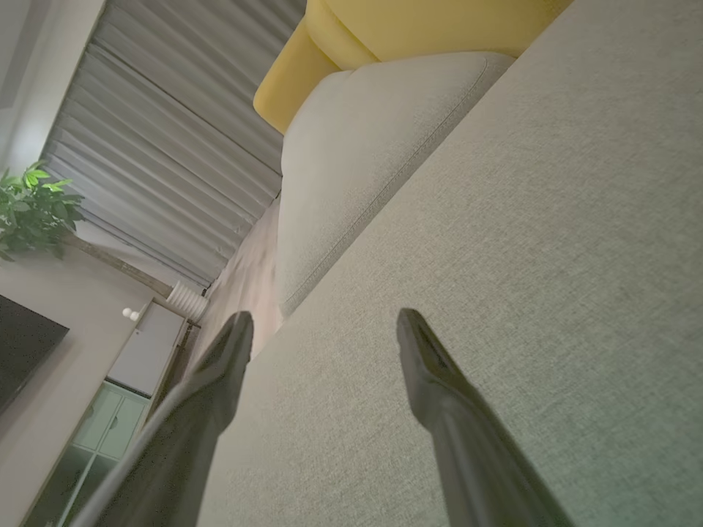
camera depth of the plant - 2.69 m.
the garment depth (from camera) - Not in the image.
